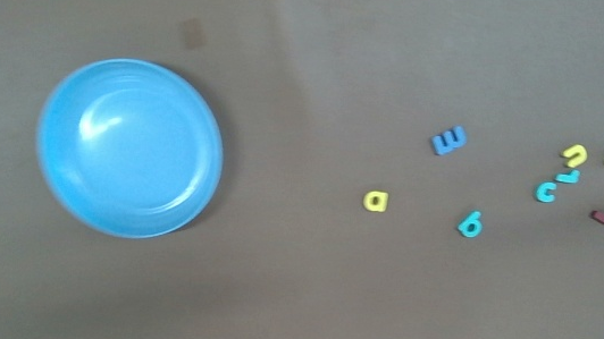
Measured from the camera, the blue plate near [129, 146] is 20.0 inches away.
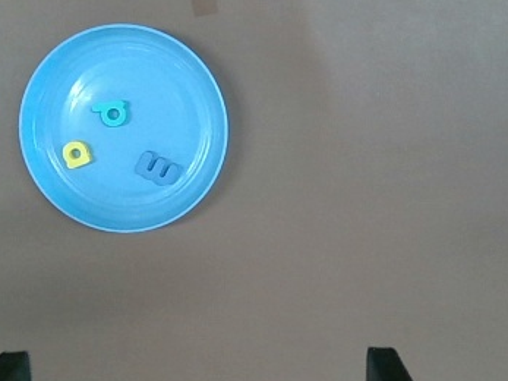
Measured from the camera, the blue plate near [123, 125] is 21.9 inches away.
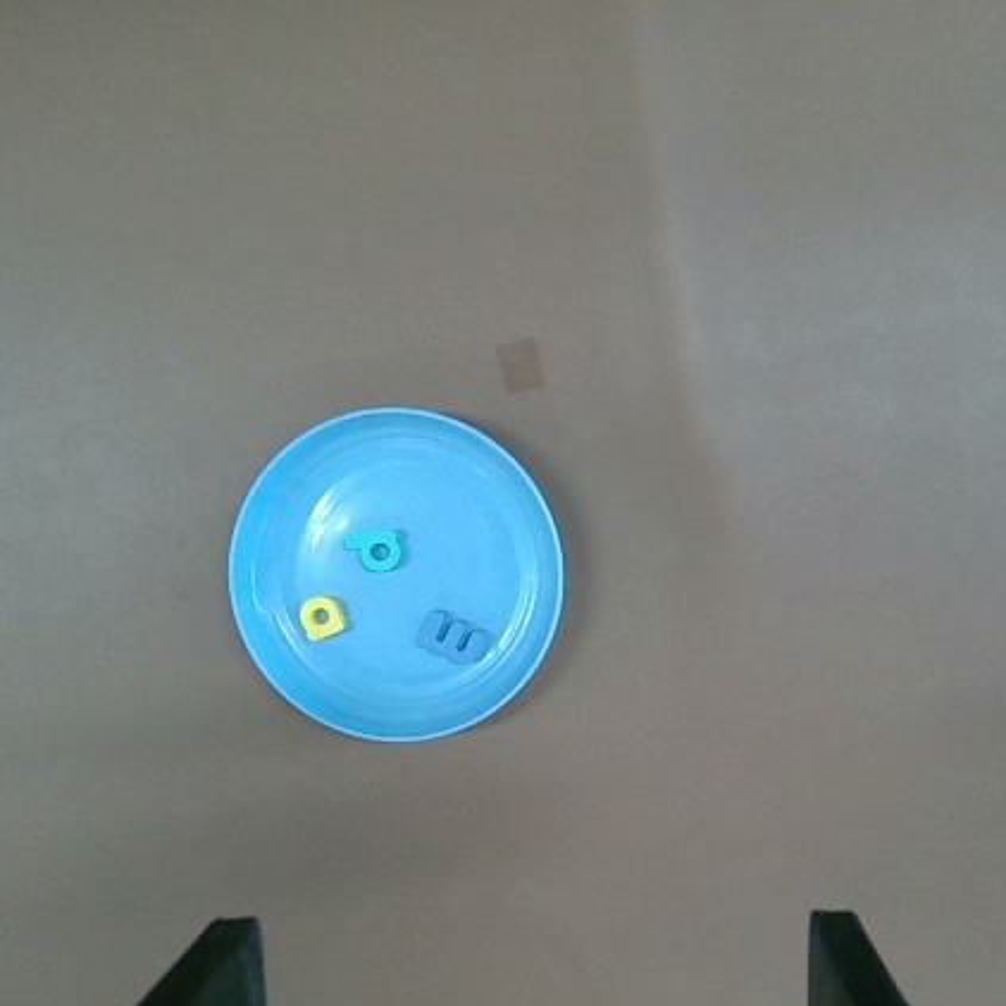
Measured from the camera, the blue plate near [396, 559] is 22.2 inches away.
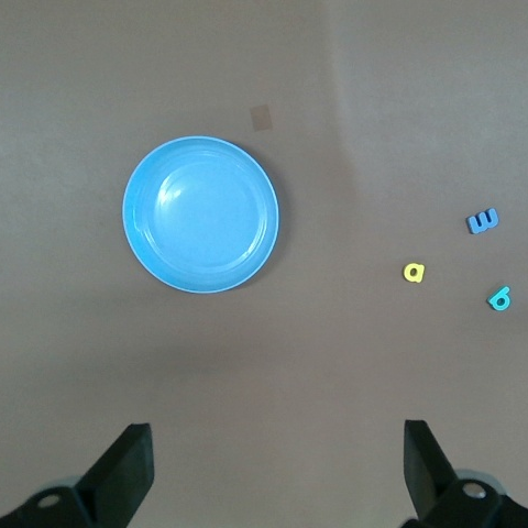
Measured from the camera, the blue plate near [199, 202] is 21.9 inches away.
